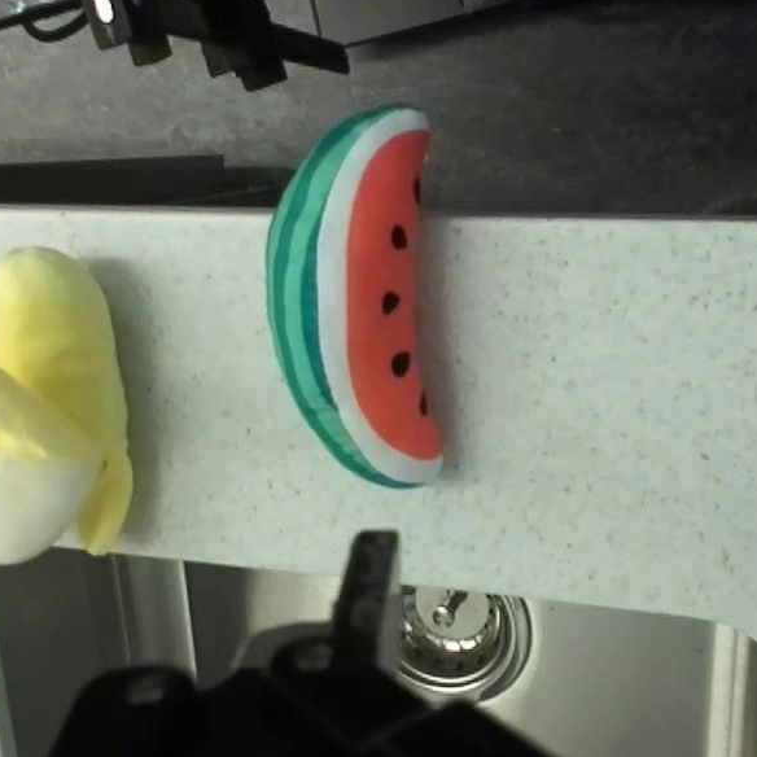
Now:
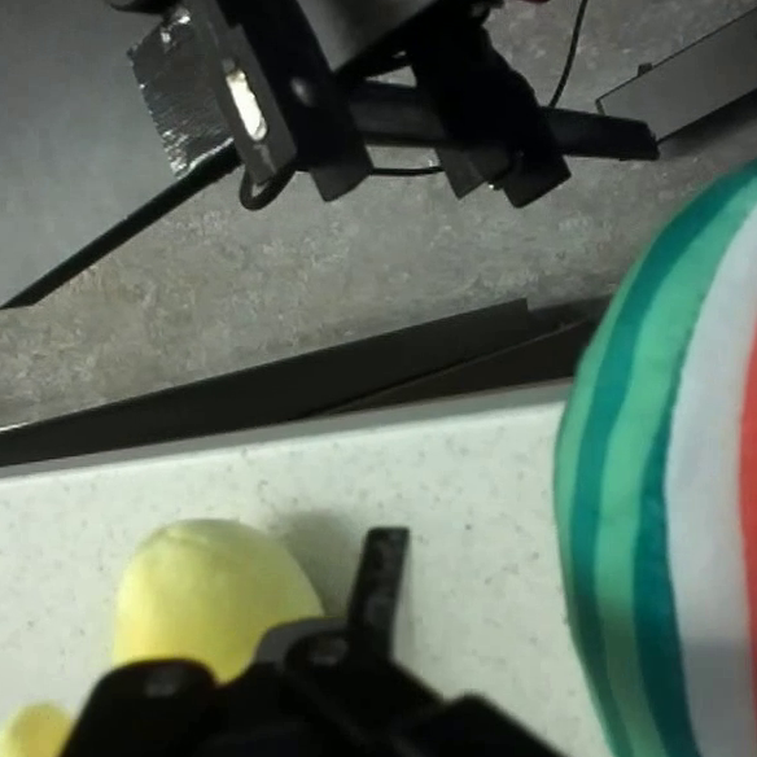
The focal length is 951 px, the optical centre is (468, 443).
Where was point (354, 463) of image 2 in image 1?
[141, 231]
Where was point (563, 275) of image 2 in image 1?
[258, 141]
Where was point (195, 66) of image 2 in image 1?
out of view
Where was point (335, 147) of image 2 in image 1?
[149, 33]
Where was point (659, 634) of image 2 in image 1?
[306, 306]
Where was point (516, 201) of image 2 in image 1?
[246, 86]
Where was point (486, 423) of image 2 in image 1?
[227, 218]
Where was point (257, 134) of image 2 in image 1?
[106, 18]
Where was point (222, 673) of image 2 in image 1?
[58, 332]
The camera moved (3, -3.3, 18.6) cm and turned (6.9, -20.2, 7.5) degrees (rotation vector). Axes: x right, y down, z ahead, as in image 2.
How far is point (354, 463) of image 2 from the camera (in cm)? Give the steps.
Match in image 1: (141, 231)
Lens distortion: small
With the camera's turn undone = (141, 231) rotated by (-6.9, 20.2, -7.5) degrees = (475, 378)
Parallax in x = 475 - 354 = 121 px
Pixels from centre = 475 - 468 = 7 px
Depth = (focal length · move right - pixels from centre · move ahead) / parallax = (951 · 3 - 7 · 18.6) / 121 = (2853 - 130.2) / 121 = 2722.8 / 121 = 22.5 cm
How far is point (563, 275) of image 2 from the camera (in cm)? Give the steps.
Match in image 1: (258, 141)
Lens distortion: small
With the camera's turn undone = (258, 141) rotated by (-6.9, 20.2, -7.5) degrees = (569, 275)
Parallax in x = 569 - 563 = 6 px, too small to triangulate
Estimated depth ≈ 113.0 cm
